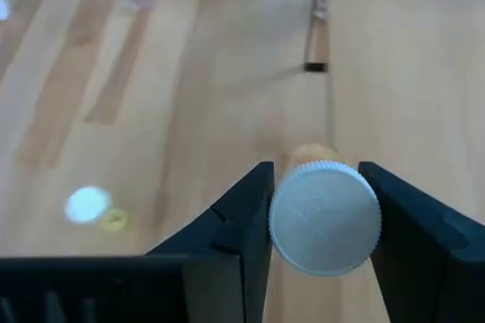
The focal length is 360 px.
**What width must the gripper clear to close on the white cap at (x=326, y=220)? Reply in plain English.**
To fit around the white cap at (x=326, y=220), the fingers should spread 2.5 cm.

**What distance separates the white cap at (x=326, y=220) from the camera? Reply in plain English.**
The estimated depth of the white cap at (x=326, y=220) from the camera is 8.1 cm.

